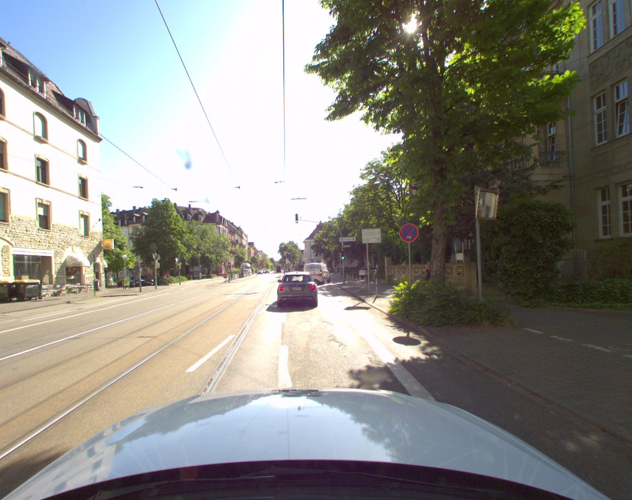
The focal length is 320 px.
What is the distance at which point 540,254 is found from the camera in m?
10.1

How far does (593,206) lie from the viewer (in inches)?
597

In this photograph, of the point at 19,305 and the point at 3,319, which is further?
the point at 19,305

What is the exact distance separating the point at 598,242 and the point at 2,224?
33.1m

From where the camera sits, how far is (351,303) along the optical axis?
13713 mm

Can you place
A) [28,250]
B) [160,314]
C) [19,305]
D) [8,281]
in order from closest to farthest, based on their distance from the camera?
[160,314] → [19,305] → [8,281] → [28,250]

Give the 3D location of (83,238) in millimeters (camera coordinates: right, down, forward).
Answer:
(-21395, -1058, 27728)

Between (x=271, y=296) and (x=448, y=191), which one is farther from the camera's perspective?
(x=271, y=296)

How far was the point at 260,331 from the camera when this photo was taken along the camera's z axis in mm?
7335

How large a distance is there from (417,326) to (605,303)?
18.8ft

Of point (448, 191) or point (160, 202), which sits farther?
point (160, 202)

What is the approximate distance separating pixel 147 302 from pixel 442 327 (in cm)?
1535

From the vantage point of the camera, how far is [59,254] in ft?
80.0

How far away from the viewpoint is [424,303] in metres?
8.57

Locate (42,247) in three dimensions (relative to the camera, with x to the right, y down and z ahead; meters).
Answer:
(-20.77, -0.19, 22.60)

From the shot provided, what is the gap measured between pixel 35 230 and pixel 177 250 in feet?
89.2

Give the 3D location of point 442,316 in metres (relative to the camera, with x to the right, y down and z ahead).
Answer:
(3.12, 1.67, 8.12)

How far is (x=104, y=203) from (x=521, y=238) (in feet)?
170

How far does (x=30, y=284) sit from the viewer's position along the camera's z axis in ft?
62.9

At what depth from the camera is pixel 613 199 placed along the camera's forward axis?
14.3 metres

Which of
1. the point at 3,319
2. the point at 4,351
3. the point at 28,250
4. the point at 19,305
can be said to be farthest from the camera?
the point at 28,250

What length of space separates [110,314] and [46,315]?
4336 millimetres

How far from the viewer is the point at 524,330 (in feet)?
23.0
